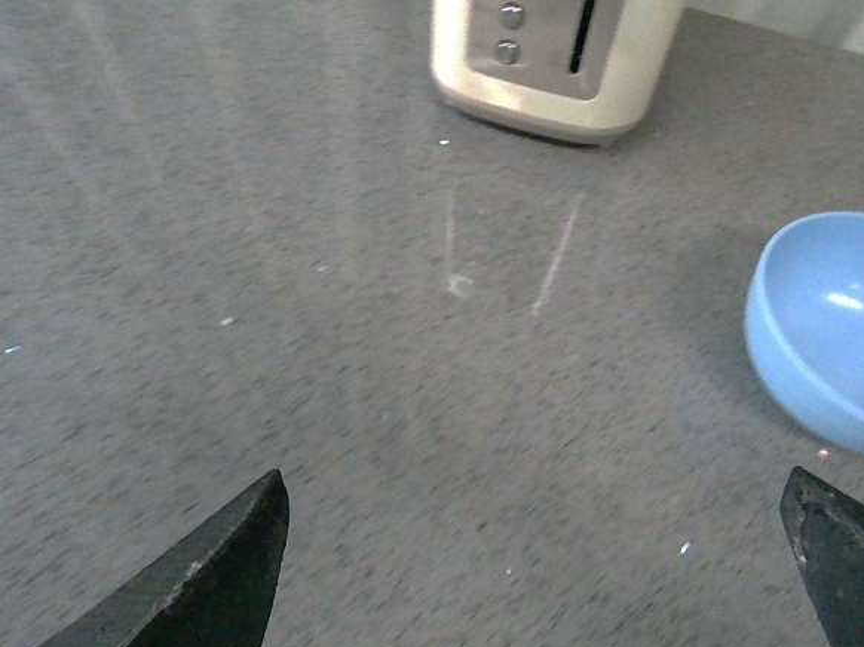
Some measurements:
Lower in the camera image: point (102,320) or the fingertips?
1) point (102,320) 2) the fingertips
2

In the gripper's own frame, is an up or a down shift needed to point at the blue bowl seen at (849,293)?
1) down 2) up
1

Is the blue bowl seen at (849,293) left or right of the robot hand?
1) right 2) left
1

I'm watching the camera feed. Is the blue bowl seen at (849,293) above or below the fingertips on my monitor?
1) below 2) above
2

